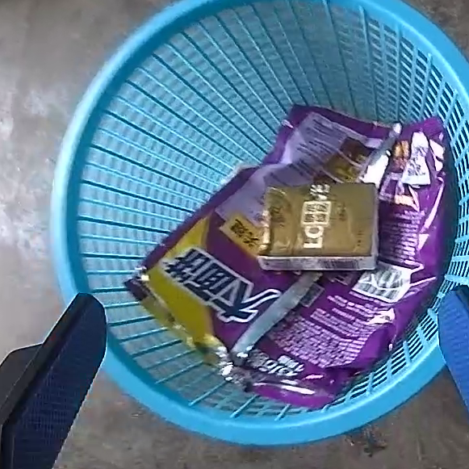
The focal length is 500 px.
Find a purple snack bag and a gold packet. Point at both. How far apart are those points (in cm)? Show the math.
Purple snack bag: at (203, 283), depth ≈ 30.8 cm
Gold packet: at (320, 224), depth ≈ 29.9 cm
Offset across the image ≈ 8.2 cm
Depth offset = 30.8 - 29.9 = 0.9 cm
Straight-line distance = sqrt(offset across the image^2 + depth offset^2) = sqrt(8.2^2 + 0.9^2) = 8.2 cm
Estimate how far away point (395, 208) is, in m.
0.303
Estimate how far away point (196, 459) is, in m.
0.429
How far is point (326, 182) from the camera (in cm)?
34.0
